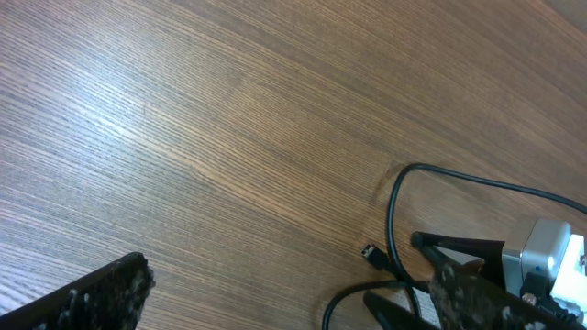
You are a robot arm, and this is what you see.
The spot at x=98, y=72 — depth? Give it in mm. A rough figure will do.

235 mm

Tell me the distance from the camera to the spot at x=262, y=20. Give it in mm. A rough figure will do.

275 mm

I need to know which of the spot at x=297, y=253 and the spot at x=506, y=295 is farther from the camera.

The spot at x=297, y=253

